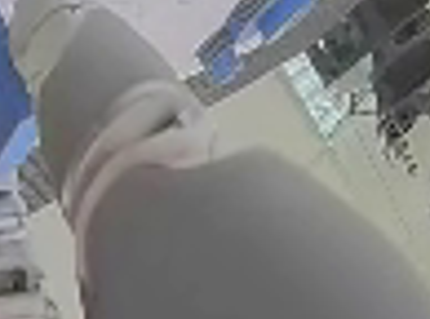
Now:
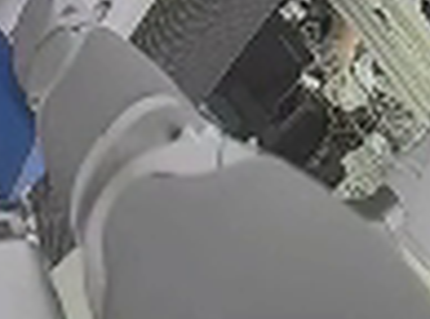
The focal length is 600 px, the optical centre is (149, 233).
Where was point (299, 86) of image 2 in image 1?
[424, 11]
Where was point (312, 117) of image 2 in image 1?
out of view
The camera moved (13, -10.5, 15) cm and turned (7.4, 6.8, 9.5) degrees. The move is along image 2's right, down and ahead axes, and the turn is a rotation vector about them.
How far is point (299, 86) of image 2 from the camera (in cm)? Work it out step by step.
Same point in image 1: (424, 11)
Lens distortion: too large to triangulate
Depth ≈ 188.0 cm
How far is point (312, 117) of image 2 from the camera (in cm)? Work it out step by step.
Same point in image 1: out of view, so can't triangulate
Depth ≈ 193.1 cm
